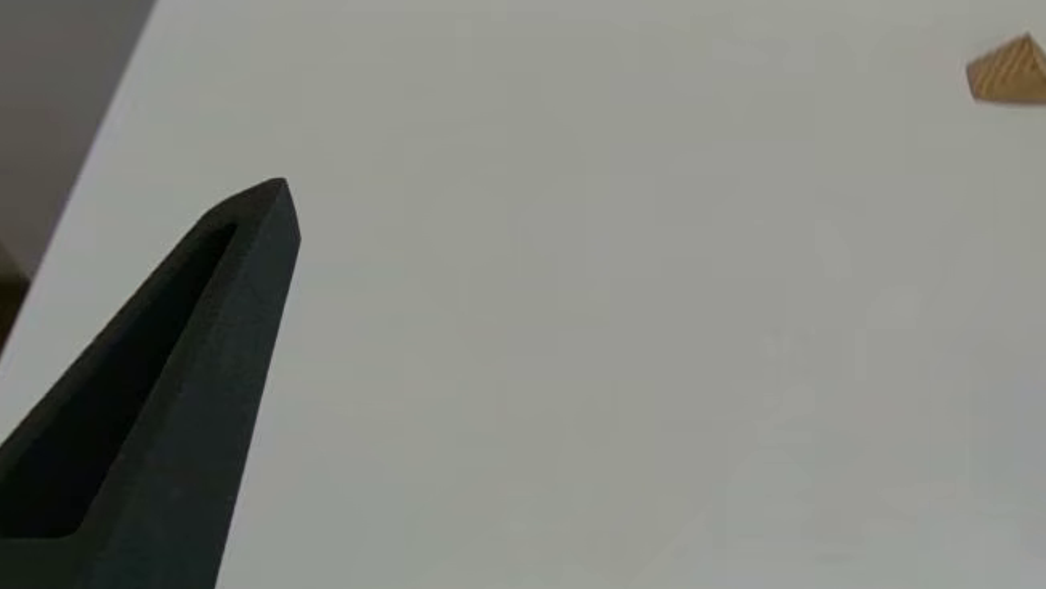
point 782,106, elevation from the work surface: 0 inches
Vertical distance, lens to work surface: 14 inches
